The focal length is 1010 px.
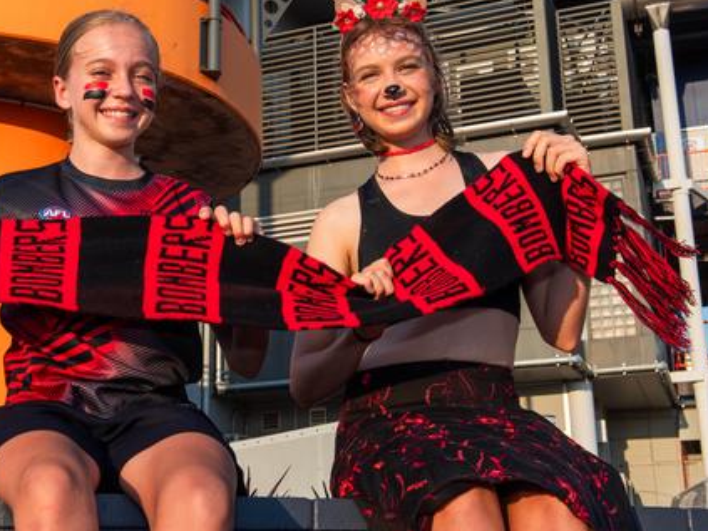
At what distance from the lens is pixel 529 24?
17.8 metres

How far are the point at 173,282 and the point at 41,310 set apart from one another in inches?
15.5

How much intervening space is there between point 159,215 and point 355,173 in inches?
597

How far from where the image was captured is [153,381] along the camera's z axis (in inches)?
107

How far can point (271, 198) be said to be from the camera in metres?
18.6

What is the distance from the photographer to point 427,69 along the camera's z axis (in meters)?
3.20

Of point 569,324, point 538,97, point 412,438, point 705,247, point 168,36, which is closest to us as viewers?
point 412,438

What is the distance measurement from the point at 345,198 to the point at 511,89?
15026 millimetres

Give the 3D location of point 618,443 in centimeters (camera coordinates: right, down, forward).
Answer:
(527, 355, 2060)

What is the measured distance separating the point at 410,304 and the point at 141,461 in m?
0.87

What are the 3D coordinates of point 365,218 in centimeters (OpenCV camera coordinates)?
(4, -15, 315)

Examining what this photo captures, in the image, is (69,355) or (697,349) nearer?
(69,355)

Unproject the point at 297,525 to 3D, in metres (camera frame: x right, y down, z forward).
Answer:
(-0.14, 0.65, 2.54)

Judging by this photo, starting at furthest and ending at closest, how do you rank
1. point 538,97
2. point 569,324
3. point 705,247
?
point 705,247
point 538,97
point 569,324

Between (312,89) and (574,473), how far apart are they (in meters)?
16.9

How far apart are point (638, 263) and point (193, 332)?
140 cm

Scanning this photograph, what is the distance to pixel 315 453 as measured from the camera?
9.33m

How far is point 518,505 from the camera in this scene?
228cm

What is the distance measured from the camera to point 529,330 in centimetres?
1610

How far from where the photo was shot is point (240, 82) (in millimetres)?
8569

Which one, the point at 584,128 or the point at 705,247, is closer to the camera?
the point at 584,128

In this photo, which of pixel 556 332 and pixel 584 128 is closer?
pixel 556 332

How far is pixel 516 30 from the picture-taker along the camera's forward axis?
1798cm
